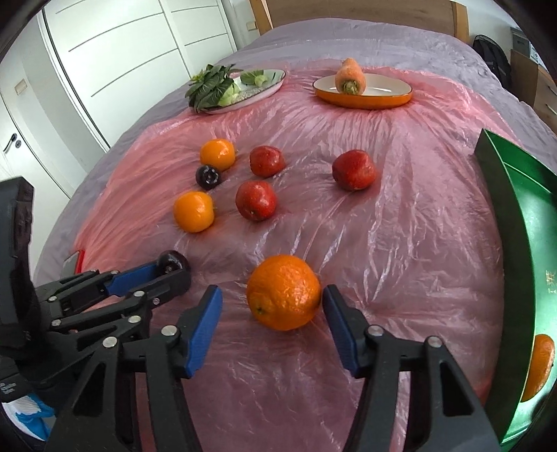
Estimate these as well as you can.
the carrot depth value (meters):
0.23
required jaw opening for the orange at (283, 292) (meters):
0.04
more remote of the small red fruit at (354, 171) and the pink plastic sheet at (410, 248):
small red fruit
the orange at (283, 292) distance from lens (meters):
0.10
